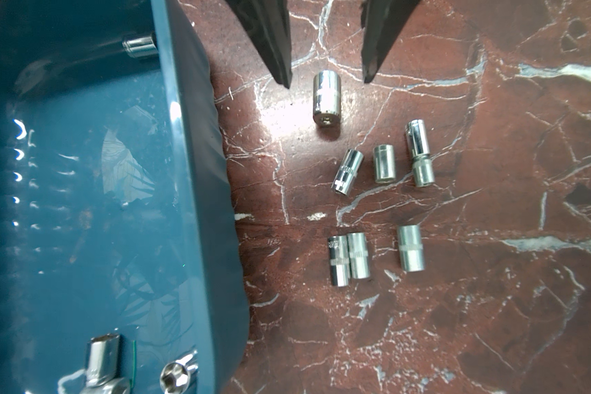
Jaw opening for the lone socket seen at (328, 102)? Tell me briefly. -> Side to side, the width of the lone socket seen at (328, 102) is about 1.7cm.
